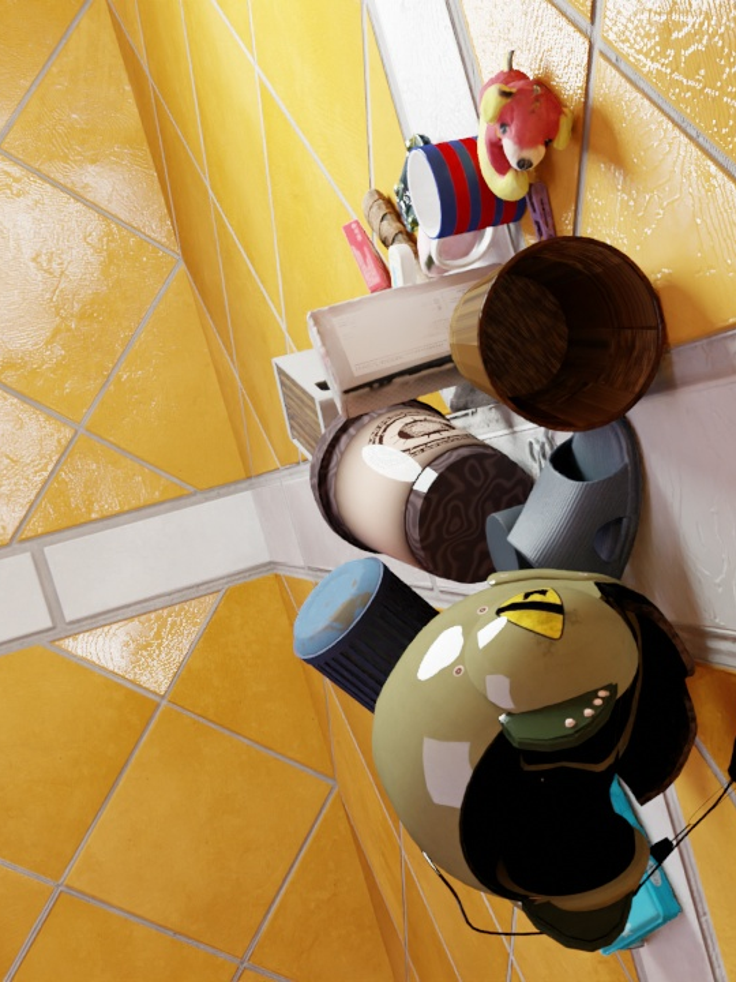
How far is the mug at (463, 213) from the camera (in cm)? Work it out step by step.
Opposite edges: (464, 137), (463, 270)
Real span ≈ 11.0 cm
Apparent span = √((464 − 463)² + (270 − 137)²) = 133 px
Focal length ≈ 1250 px
Depth = focal length × real span / apparent span = 1250 × 11.0 / 133 = 103.4 cm
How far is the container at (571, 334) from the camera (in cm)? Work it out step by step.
Opposite edges: (448, 333), (667, 333)
Real span ≈ 16.2 cm
Apparent span = 667 − 448 = 219 px
Depth = focal length × real span / apparent span = 1250 × 16.2 / 219 = 92.5 cm
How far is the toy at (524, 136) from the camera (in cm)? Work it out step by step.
Opposite edges: (557, 92), (485, 183)
Real span ≈ 8.6 cm
Apparent span = √((557 − 485)² + (183 − 92)²) = 116 px
Depth = focal length × real span / apparent span = 1250 × 8.6 / 116 = 92.7 cm
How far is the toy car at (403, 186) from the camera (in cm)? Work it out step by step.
Opposite edges: (420, 134), (406, 228)
Real span ≈ 9.1 cm
Apparent span = √((420 − 406)² + (228 − 134)²) = 95 px
Depth = focal length × real span / apparent span = 1250 × 9.1 / 95 = 119.7 cm
